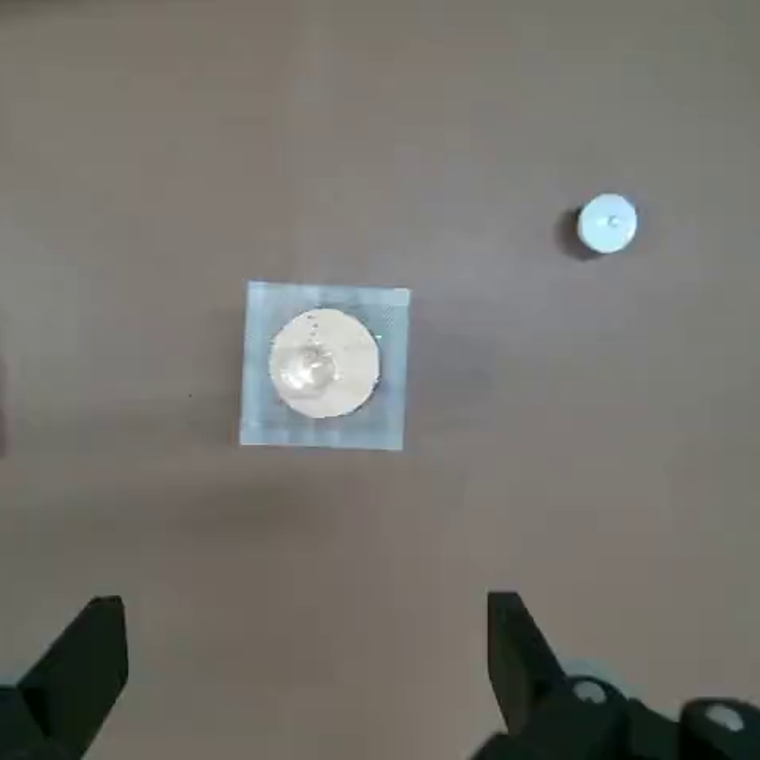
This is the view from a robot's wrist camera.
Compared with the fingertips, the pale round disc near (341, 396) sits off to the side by 0.4 centimetres right.
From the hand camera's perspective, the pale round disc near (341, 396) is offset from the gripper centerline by 0.8 centimetres up.
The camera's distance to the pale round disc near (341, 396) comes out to 46.6 centimetres.
